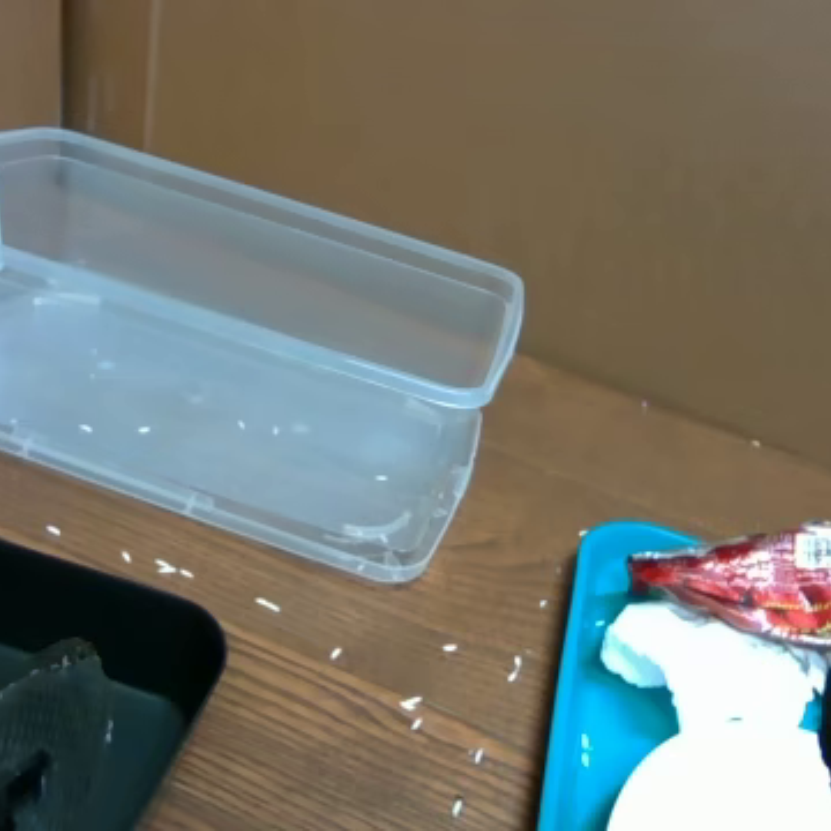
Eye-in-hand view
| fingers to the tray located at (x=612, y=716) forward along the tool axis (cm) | 15.8 |
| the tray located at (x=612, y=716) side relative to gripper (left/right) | right |
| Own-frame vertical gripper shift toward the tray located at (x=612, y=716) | down |
